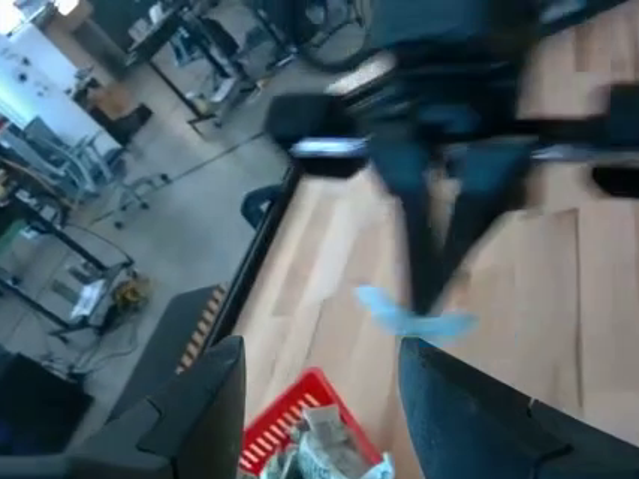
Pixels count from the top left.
the red basket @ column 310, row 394 ahead of fingertips along the gripper's pointing direction: 21.0 cm
